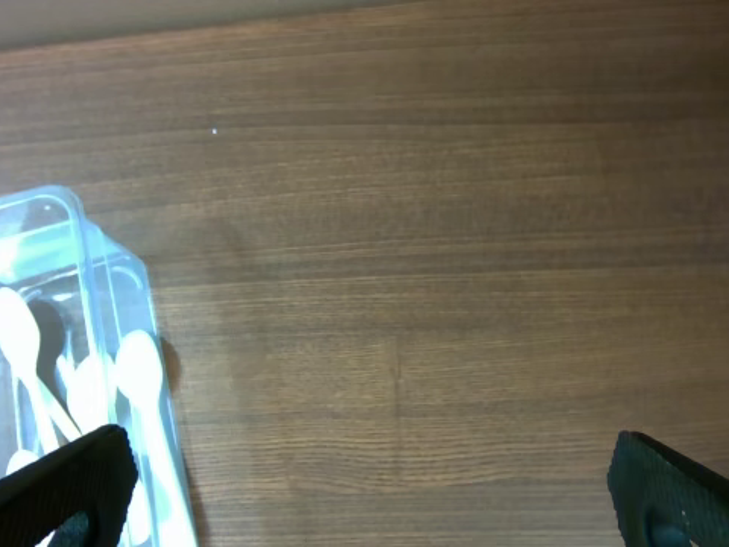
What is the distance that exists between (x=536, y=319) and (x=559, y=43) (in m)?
0.236

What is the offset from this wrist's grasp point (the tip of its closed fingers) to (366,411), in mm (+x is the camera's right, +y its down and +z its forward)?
(1, 60, 243)

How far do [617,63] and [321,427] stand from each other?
0.370m

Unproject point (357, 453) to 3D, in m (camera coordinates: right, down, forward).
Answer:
(-0.004, 0.121, 0.331)

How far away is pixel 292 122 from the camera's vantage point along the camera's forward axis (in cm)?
40.0

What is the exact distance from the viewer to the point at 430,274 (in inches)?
14.17

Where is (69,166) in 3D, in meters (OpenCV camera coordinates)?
(-0.240, -0.087, 0.401)

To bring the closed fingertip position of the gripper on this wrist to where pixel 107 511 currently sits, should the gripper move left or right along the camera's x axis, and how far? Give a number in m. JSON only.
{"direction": "left", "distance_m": 0.046}

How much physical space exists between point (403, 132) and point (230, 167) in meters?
0.140

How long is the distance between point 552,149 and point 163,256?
310 mm

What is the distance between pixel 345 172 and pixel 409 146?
0.054m

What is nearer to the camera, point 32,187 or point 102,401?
point 102,401

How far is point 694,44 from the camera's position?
39.8 centimetres

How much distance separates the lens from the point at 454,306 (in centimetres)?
35.3

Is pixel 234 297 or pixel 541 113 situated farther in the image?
pixel 541 113

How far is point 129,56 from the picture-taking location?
16.77 inches

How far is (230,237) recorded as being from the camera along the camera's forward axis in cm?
37.7

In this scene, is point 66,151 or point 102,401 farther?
point 66,151

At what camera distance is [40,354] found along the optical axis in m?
0.348

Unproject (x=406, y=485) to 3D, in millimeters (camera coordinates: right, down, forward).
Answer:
(28, 140, 324)

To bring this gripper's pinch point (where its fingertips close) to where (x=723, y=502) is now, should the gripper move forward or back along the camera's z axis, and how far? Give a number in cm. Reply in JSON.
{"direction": "back", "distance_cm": 3.0}

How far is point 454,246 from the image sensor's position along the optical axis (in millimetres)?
364

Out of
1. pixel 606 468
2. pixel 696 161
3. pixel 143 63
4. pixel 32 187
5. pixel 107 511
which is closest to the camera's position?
pixel 107 511

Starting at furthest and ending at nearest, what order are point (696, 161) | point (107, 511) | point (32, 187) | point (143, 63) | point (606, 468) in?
1. point (143, 63)
2. point (32, 187)
3. point (696, 161)
4. point (606, 468)
5. point (107, 511)

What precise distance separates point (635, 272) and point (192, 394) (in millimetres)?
328

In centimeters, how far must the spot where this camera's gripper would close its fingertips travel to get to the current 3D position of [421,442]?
25.1

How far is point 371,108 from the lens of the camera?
399mm
